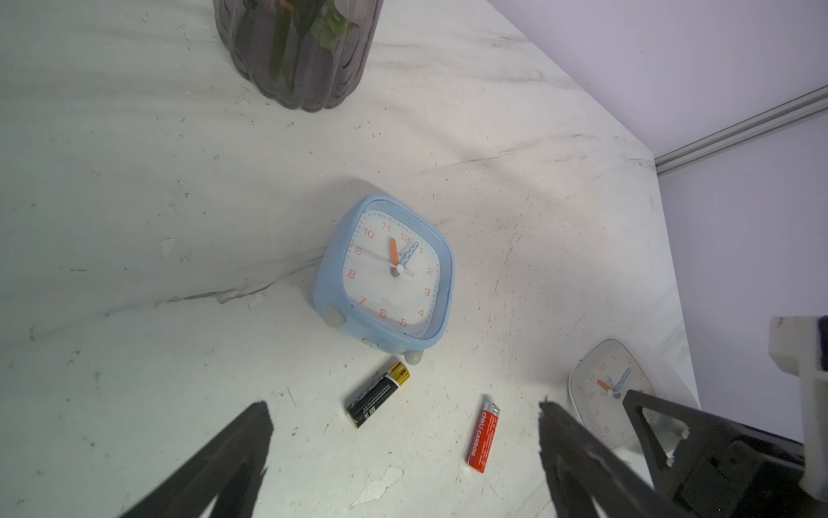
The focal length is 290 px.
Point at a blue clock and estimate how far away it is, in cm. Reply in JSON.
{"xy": [384, 288], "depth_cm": 19.3}
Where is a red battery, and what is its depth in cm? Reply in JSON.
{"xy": [487, 423], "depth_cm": 24.2}
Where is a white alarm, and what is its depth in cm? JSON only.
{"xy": [596, 385], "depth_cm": 27.6}
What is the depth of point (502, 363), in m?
0.281
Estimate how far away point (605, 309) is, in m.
0.403
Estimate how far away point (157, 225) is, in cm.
16.7
